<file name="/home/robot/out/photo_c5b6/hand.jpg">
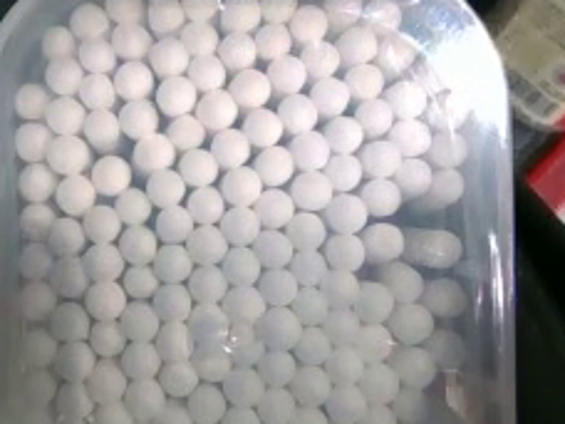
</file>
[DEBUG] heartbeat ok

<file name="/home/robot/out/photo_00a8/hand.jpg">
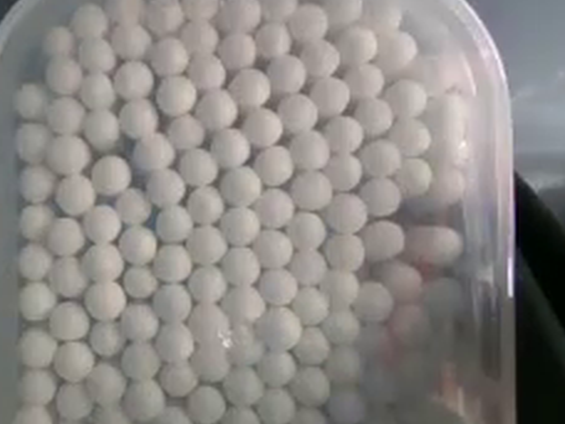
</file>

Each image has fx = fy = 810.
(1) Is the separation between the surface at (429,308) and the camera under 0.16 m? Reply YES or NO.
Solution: YES
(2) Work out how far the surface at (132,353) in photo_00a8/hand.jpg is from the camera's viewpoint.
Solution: 0.100 m
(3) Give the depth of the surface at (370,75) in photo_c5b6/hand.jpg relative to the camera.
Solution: 0.107 m
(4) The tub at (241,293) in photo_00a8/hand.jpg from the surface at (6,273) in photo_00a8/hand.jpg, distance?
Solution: 0.029 m
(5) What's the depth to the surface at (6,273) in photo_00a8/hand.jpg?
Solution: 0.098 m
